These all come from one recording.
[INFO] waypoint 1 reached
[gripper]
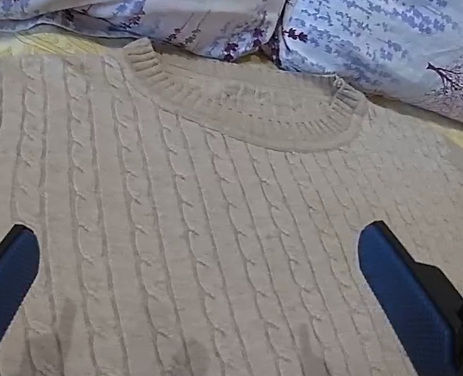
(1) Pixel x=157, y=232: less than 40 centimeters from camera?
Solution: yes
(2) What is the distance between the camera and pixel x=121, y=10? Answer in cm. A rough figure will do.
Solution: Depth: 25 centimeters.
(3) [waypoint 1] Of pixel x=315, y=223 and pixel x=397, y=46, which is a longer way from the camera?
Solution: Pixel x=397, y=46 is farther.
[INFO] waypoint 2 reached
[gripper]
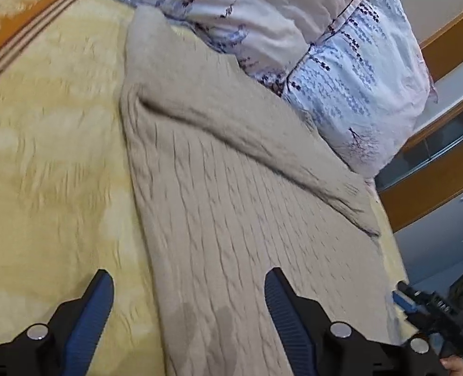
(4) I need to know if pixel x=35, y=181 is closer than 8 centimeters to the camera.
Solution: no
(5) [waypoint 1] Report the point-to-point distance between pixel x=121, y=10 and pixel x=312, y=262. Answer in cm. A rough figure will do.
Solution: Somewhere around 22 centimeters.
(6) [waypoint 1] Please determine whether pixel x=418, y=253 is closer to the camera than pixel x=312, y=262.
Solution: no
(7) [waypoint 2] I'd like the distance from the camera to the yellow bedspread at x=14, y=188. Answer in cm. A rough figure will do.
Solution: About 10 centimeters from the camera.
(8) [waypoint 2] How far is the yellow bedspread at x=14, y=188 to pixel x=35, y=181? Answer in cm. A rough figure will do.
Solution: Best guess: 1 centimeter.
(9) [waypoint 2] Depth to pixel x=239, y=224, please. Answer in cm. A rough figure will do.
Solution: Depth: 20 centimeters.
